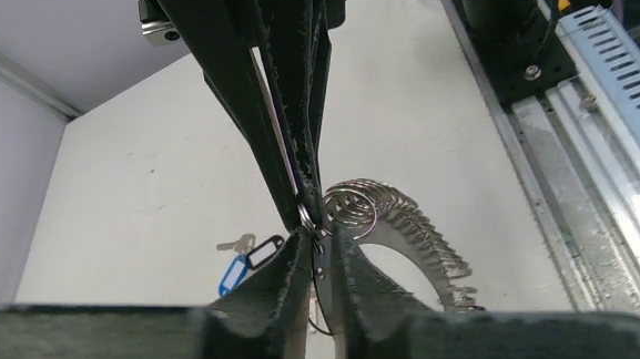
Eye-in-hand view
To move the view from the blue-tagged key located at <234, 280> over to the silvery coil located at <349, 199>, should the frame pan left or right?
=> right
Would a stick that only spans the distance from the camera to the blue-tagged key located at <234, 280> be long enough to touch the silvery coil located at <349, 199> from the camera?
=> no
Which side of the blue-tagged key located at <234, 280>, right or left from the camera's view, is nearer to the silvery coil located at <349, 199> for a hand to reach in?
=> right
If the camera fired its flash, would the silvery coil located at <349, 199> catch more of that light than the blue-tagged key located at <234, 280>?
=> no
